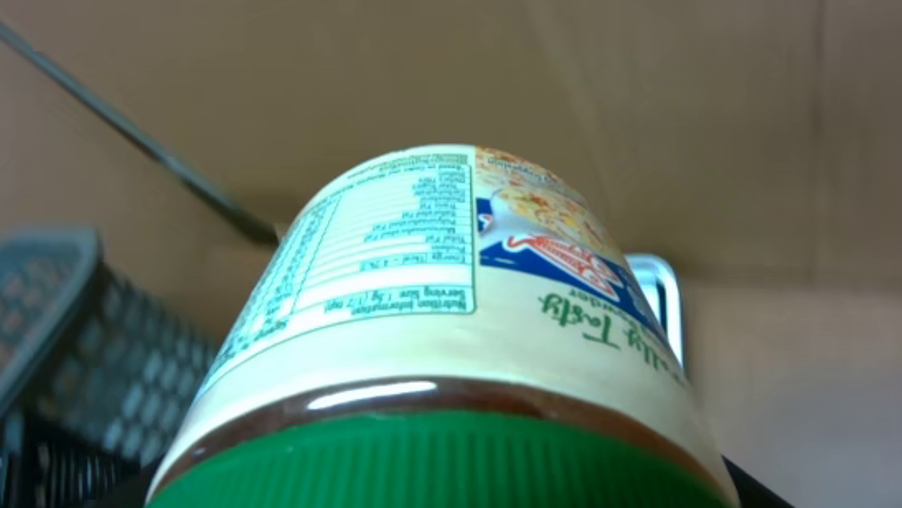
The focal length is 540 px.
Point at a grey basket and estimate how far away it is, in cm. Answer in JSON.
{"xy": [56, 343], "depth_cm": 45.9}
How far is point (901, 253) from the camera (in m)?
0.378
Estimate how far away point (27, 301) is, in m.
0.626
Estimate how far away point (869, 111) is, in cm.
29.6
